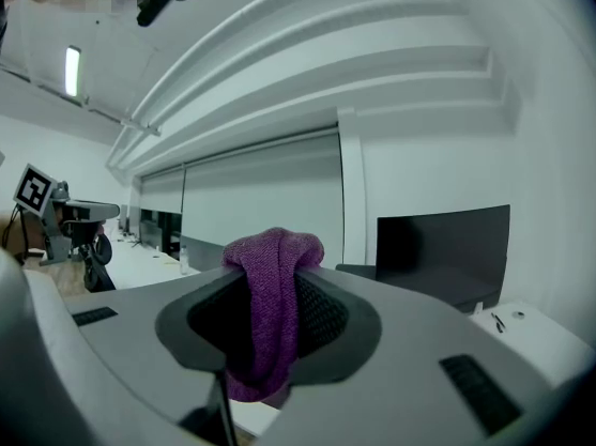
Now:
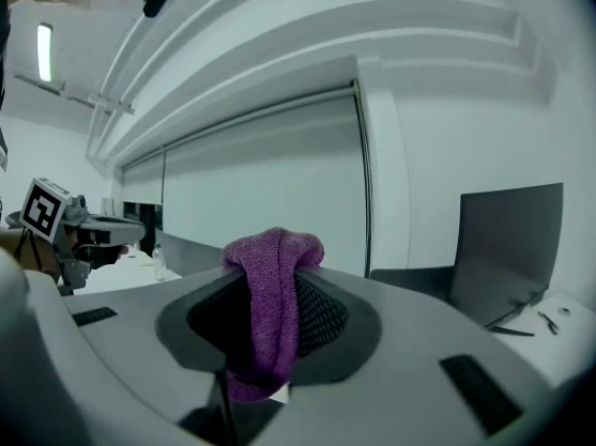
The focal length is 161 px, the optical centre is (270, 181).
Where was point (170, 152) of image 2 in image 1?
[190, 169]
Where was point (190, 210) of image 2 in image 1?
[207, 219]
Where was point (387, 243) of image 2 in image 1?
[349, 247]
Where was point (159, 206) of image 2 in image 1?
[178, 215]
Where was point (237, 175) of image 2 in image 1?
[246, 193]
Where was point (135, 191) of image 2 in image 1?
[154, 200]
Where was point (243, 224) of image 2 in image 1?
[250, 232]
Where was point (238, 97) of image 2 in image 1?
[248, 133]
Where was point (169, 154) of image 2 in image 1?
[189, 171]
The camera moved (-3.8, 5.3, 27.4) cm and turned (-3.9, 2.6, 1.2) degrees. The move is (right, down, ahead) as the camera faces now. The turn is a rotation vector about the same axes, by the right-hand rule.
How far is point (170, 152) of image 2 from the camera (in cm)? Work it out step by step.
Same point in image 1: (190, 169)
Lens distortion: too large to triangulate
Depth ≈ 146.2 cm
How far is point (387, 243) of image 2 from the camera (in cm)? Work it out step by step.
Same point in image 1: (349, 247)
Lens distortion: too large to triangulate
Depth ≈ 43.1 cm
